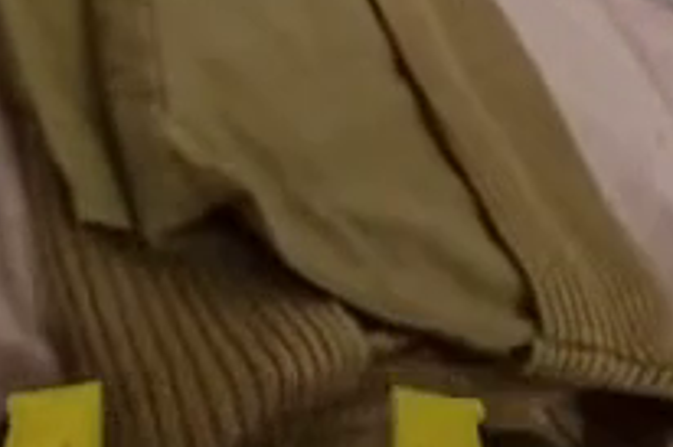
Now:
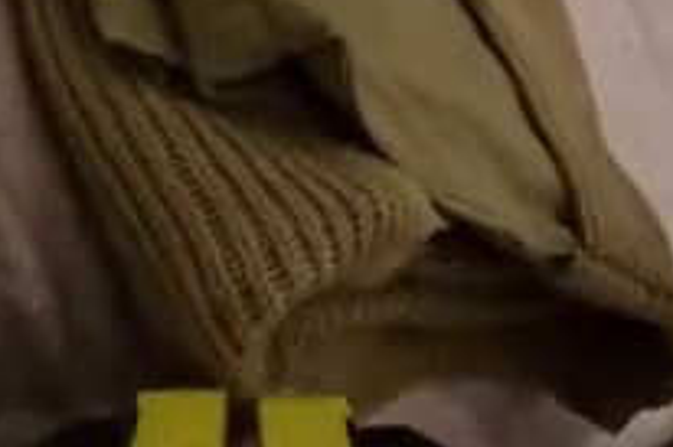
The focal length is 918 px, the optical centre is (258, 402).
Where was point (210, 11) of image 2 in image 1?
[151, 180]
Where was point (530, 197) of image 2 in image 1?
[488, 298]
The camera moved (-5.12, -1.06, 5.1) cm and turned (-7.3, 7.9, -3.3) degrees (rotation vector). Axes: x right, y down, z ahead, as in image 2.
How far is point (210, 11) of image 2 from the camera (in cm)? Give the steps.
Match in image 1: (151, 180)
Lens distortion: too large to triangulate
Depth ≈ 23.3 cm
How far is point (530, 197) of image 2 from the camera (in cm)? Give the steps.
Match in image 1: (488, 298)
Lens distortion: too large to triangulate
Depth ≈ 32.1 cm
